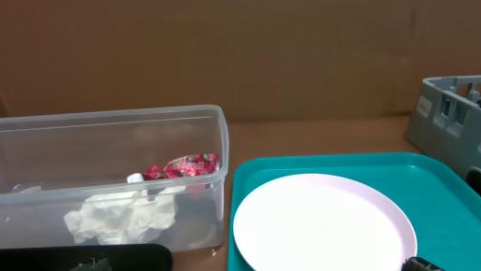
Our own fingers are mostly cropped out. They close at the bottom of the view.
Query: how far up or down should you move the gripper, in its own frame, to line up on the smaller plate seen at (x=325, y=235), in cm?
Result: down: 14.6 cm
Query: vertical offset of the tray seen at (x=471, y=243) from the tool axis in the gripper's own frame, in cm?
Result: down: 14.8 cm
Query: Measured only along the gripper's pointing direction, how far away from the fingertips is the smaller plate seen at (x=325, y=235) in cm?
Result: 19.1 cm
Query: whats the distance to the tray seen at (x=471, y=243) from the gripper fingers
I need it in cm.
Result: 32.8 cm
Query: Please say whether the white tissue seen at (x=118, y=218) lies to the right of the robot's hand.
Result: no
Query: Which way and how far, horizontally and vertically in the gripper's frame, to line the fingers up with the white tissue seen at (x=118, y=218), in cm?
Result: left: 12.8 cm, down: 9.7 cm
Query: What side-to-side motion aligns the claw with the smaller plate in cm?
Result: right: 7.5 cm
